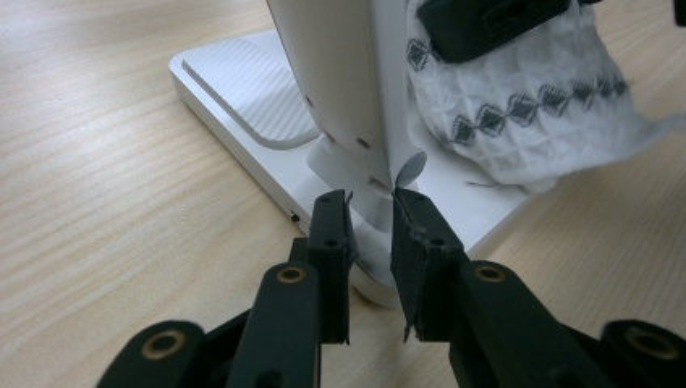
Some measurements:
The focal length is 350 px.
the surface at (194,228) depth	13.6 centimetres
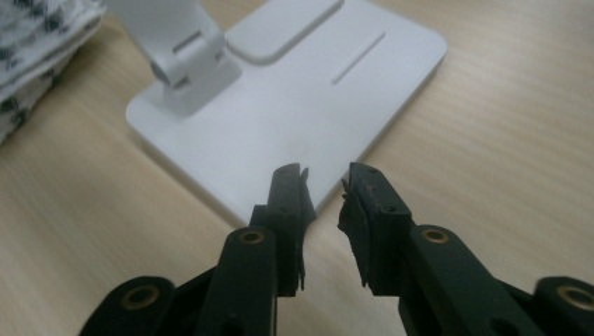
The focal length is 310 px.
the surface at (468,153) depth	16.2 centimetres
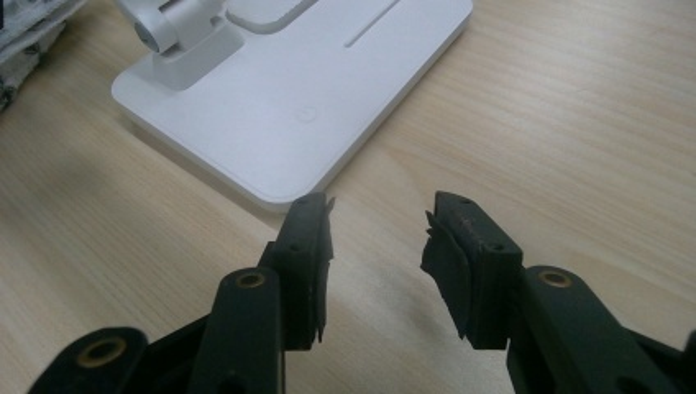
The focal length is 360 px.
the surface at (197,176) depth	16.3 centimetres
